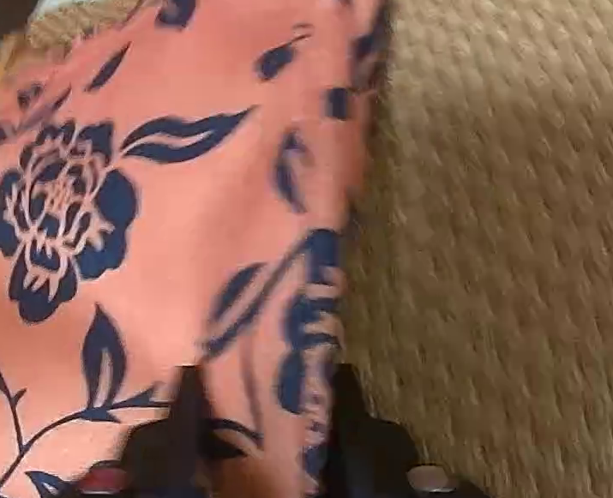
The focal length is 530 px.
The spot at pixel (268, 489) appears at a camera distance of 9.8 cm.
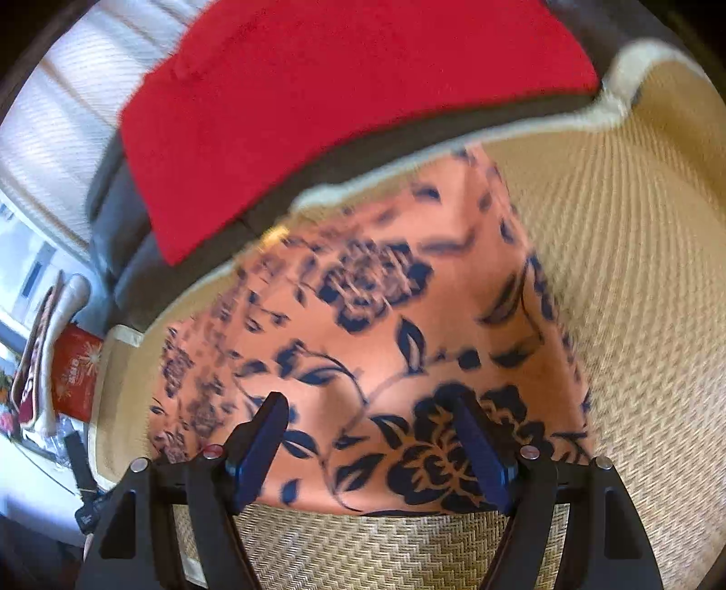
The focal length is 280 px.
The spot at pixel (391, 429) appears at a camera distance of 15.1 cm.
